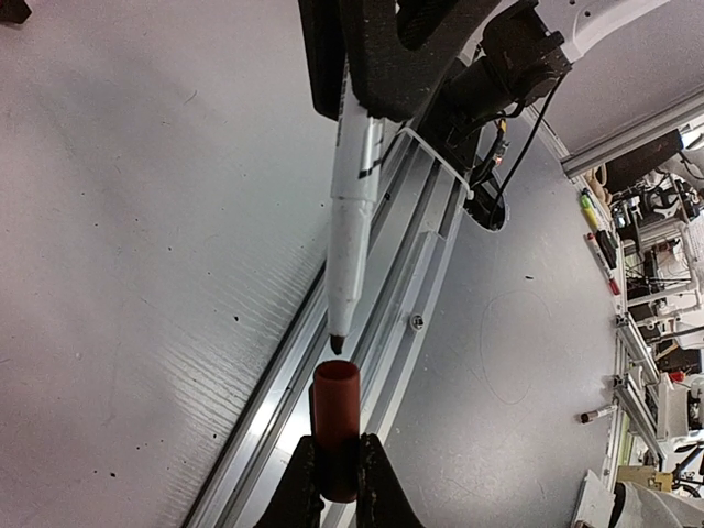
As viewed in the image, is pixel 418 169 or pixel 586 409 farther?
pixel 586 409

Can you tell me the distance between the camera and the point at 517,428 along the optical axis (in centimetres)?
30.3

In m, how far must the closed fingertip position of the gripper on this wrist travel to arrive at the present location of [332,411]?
0.020

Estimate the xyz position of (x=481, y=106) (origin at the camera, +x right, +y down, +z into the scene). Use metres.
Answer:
(0.150, -0.164, 0.365)

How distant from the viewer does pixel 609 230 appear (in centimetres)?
64.3

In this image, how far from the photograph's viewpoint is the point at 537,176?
18.95 inches

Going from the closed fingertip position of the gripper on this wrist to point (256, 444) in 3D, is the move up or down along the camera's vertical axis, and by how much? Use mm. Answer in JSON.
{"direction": "down", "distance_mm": 53}

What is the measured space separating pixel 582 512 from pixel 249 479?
43.9 cm

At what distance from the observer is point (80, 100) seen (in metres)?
0.190

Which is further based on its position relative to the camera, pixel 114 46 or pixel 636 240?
pixel 636 240

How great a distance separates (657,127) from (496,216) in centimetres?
37.8

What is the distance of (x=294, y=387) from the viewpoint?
0.689ft

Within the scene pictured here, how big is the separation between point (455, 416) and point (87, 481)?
25.4 cm

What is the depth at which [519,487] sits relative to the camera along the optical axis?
28.4cm

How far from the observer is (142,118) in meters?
0.212

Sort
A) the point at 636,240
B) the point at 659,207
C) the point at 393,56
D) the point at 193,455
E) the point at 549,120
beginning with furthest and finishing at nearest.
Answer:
the point at 659,207
the point at 636,240
the point at 549,120
the point at 193,455
the point at 393,56

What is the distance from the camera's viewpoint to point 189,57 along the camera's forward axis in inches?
9.63

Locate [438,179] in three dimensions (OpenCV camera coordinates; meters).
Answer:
(0.091, -0.074, 0.344)

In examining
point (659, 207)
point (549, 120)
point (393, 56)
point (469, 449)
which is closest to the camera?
point (393, 56)

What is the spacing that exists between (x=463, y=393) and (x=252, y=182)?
22.6 centimetres

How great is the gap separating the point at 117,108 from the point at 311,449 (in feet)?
0.775

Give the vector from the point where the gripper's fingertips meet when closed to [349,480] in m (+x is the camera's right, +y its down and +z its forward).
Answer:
(0.001, -0.006, -0.025)

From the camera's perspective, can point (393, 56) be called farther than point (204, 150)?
No

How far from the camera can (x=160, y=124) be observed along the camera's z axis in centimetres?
21.8

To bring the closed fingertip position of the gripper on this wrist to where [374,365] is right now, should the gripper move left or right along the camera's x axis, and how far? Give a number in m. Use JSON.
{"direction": "right", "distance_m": 0.021}

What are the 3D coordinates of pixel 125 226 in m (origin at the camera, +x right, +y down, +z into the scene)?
(-0.125, -0.018, 0.191)

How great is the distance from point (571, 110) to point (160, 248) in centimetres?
62.0
